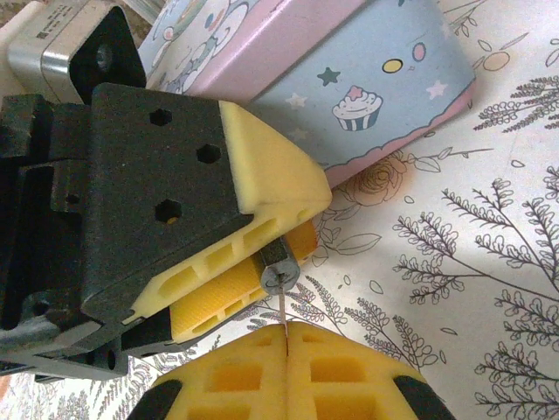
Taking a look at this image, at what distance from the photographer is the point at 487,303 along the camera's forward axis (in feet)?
0.339

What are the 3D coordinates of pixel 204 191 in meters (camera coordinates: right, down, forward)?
(-0.018, -0.004, 0.079)

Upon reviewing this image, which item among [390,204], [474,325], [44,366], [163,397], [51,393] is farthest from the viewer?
[51,393]

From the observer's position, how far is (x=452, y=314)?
0.109 metres

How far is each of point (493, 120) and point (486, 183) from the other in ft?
0.086

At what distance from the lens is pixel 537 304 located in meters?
0.095

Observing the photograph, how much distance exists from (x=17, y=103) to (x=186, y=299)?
0.236ft

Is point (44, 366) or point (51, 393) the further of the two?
point (51, 393)

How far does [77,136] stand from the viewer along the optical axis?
9.2 cm

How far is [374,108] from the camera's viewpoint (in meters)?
0.118

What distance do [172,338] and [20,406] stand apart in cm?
30.7

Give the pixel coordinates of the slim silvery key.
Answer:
(282, 298)

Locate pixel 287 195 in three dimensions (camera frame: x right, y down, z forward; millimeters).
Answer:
(1, -4, 86)

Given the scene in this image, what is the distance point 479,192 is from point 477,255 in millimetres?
23

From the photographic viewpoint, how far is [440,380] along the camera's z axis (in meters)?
0.103

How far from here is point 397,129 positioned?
126 millimetres

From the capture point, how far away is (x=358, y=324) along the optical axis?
0.420 ft

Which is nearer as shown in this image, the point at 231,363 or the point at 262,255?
the point at 231,363

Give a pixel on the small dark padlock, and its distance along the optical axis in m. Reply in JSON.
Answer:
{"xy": [281, 272], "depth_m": 0.108}
